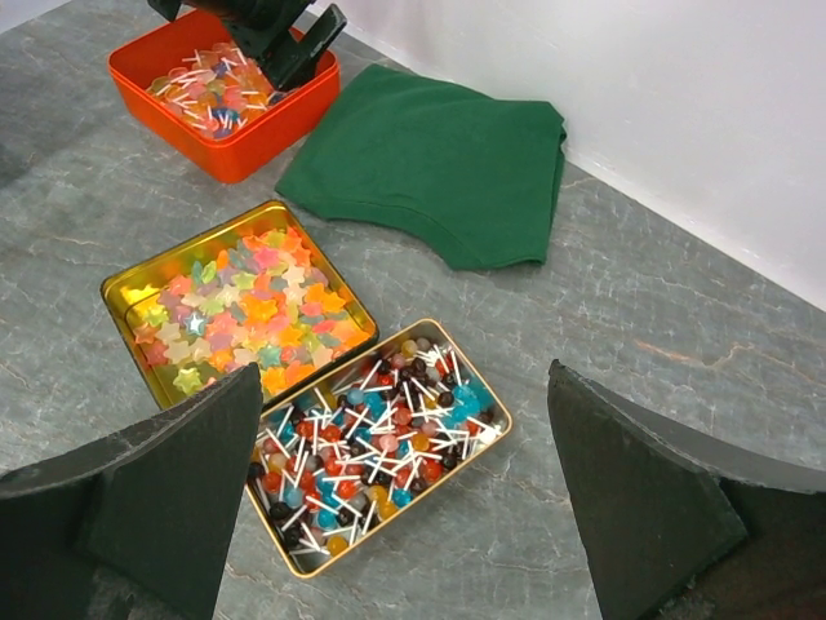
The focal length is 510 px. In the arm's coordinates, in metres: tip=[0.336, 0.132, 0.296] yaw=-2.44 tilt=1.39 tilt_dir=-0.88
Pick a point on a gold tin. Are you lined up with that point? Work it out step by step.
Gold tin: pixel (331, 380)
Spot straight below the gripper: (374, 516)
Offset right in the image ≈ -0.038 m
Offset up in the image ≈ 0.098 m
Image right, in the arm's axes = (cos(yaw), sin(yaw)) = (cos(-2.44), sin(-2.44)) = (-0.764, -0.645)
Image up, in the arm's axes = (-sin(yaw), cos(yaw)) = (0.645, -0.764)
Move = offset right × image right + offset up × image up = -0.038 × (-0.764, -0.645) + 0.098 × (0.645, -0.764) = (0.092, -0.050) m
New position = tip + move = (0.336, 0.132) + (0.092, -0.050) = (0.428, 0.082) m
Distance to move = √(0.092² + (-0.050)²) = 0.105 m
Lined up (within 0.02 m)? 0.105 ≥ 0.02, so no
